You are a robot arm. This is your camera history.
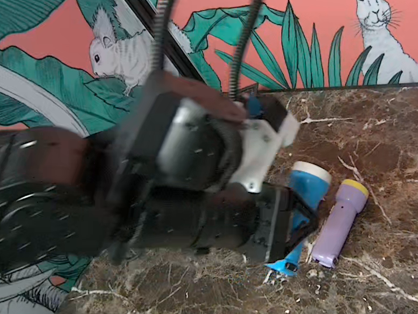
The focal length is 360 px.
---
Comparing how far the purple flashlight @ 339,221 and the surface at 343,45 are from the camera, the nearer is the purple flashlight @ 339,221.
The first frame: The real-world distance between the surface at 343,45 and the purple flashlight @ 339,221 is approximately 36.2 cm.
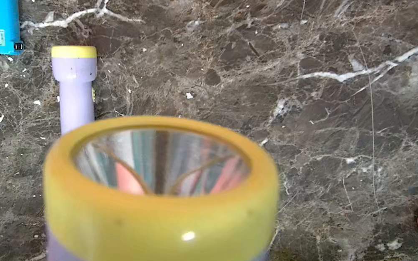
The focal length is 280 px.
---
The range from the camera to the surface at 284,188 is 35.0 cm.
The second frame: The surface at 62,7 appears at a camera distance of 28.1 cm.
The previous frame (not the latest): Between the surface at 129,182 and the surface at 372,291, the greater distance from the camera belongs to the surface at 372,291.
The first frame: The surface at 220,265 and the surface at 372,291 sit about 26.5 cm from each other.
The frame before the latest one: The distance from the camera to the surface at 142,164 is 26.2 cm.
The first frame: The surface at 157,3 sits 91.4 cm from the camera.
